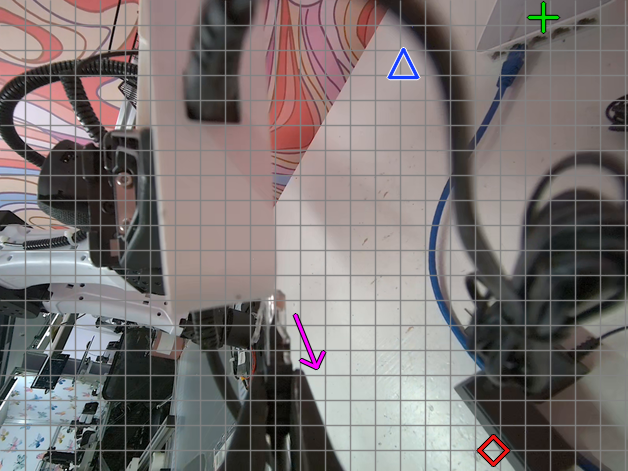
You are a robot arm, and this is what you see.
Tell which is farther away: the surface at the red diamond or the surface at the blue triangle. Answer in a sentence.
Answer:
The surface at the blue triangle is further away.
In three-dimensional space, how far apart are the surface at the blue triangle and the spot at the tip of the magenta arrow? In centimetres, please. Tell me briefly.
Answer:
Roughly 44.4 centimetres.
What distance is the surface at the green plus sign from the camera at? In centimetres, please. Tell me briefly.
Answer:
26.0 centimetres from the camera.
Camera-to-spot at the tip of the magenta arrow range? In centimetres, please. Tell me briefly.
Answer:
Depth: 36.1 centimetres.
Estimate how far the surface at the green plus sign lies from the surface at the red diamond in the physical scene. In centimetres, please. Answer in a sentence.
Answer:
My estimate is 32.7 centimetres.
